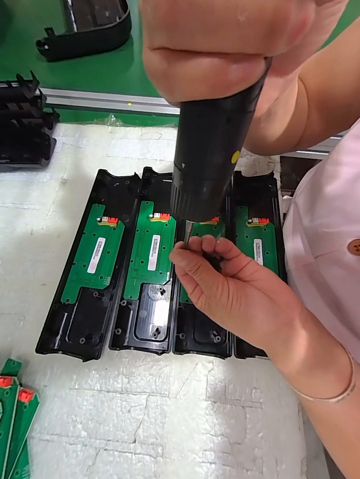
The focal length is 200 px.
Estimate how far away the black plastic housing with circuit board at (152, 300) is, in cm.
26.8
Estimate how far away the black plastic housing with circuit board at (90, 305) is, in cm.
26.4
